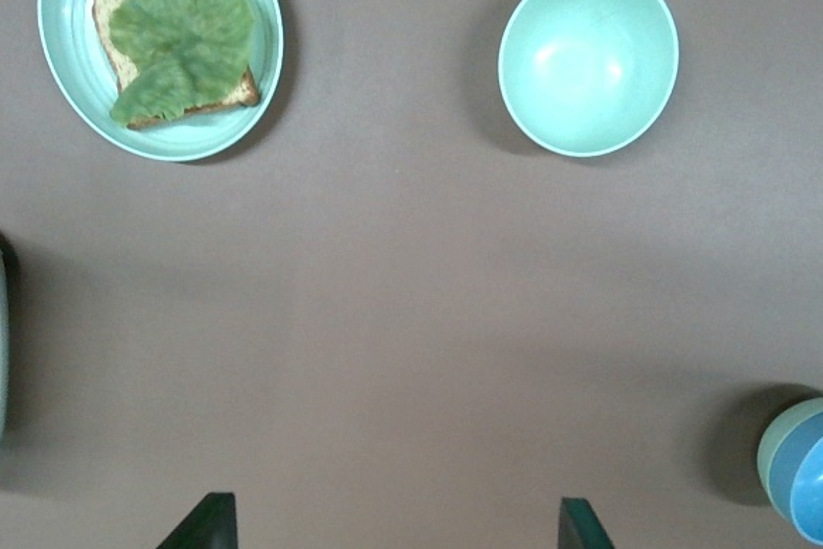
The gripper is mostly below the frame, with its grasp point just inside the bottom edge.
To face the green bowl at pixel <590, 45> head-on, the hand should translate 5.5 inches to the right and 10.3 inches up.
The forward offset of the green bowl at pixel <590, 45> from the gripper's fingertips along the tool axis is 12.1 inches.
